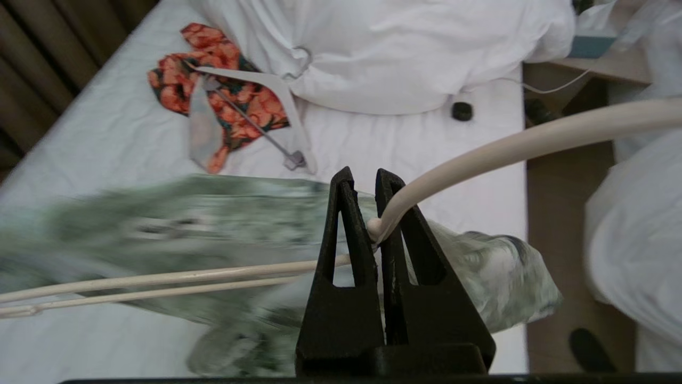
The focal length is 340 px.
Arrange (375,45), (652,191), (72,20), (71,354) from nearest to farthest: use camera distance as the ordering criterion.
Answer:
(71,354) → (375,45) → (652,191) → (72,20)

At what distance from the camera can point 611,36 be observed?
1.153 metres

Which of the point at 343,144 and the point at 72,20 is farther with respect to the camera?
the point at 72,20

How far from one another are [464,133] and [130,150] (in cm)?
85.0

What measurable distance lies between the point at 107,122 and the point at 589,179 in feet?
5.970

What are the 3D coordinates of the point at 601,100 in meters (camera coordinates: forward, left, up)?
(1.409, -1.072, 0.386)

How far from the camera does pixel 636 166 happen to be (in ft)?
3.231

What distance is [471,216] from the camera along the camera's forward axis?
31.07 inches

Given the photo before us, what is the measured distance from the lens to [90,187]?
0.781m

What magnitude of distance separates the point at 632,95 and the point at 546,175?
0.423m

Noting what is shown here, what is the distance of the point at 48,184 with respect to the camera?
77.6cm

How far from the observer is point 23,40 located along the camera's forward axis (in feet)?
4.202

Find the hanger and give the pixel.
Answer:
(479, 154)

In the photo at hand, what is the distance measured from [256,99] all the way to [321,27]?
0.244 metres

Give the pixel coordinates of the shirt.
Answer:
[160, 234]

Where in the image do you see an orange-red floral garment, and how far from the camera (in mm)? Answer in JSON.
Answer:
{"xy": [229, 101], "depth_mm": 892}

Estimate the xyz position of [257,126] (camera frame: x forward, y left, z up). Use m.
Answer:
(0.883, 0.218, 0.172)

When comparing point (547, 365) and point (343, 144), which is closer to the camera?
point (343, 144)

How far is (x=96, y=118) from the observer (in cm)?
87.2

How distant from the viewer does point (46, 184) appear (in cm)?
77.6
